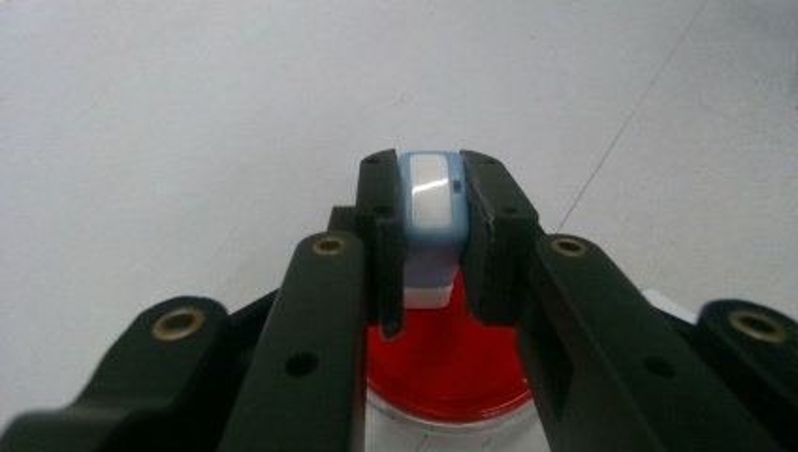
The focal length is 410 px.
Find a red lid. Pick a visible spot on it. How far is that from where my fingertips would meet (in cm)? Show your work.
Where the fingertips would meet: pixel (417, 208), depth ≈ 10.8 cm
Red lid: pixel (445, 371), depth ≈ 11.6 cm
Ahead = object depth − fingertip depth = 11.6 − 10.8 = 0.8 cm
Right of the fingertips ≈ 0.8 cm
Down from the fingertips ≈ 4.6 cm
Straight-line distance = √(ahead² + right² + down²) = √(0.8² + 0.8² + 4.6²) = 4.7 cm
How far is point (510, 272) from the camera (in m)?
0.085
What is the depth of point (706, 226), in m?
0.154
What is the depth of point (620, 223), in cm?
15.5
